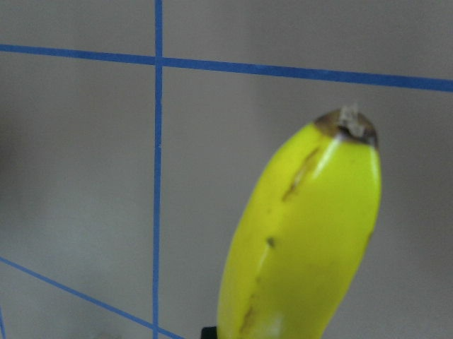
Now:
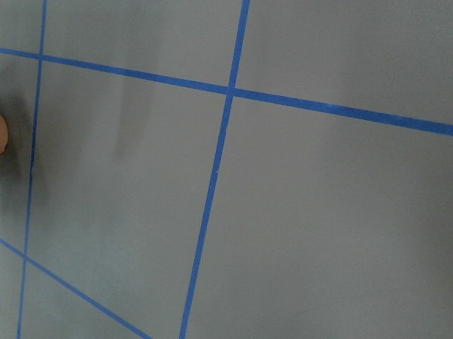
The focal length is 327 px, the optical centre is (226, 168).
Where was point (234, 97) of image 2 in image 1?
[163, 67]
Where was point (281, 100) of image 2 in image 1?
[210, 65]
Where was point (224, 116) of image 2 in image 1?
[157, 88]
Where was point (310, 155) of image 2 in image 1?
[245, 119]
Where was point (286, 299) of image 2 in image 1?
hidden
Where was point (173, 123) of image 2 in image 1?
[108, 101]
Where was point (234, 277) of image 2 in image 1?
[193, 246]
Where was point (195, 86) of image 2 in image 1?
[123, 60]
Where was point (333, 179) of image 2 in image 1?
[269, 140]
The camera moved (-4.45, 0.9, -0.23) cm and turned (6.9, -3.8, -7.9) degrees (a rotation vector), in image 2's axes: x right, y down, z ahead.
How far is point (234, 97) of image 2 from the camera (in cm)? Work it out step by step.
Same point in image 1: (163, 67)
Lens distortion: small
With the camera's turn undone = (163, 67) rotated by (-6.9, 3.8, 7.9) degrees = (198, 104)
Parallax in x = 198 - 234 = -36 px
Pixels from centre = 198 - 226 = -28 px
Depth = (focal length * move right - pixels from centre * move ahead) / parallax = (327 * (-4.45) - (-28) * (-0.23)) / (-36) = (-1455.15 - 6.44) / (-36) = -1461.59 / (-36) = 40.6 cm
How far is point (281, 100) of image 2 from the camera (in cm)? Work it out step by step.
Same point in image 1: (210, 65)
Lens distortion: small
With the camera's turn undone = (210, 65) rotated by (-6.9, 3.8, 7.9) degrees = (243, 107)
Parallax in x = 243 - 281 = -38 px
Pixels from centre = 243 - 226 = 17 px
Depth = (focal length * move right - pixels from centre * move ahead) / parallax = (327 * (-4.45) - 17 * (-0.23)) / (-38) = (-1455.15 - (-3.91)) / (-38) = -1451.24 / (-38) = 38.2 cm
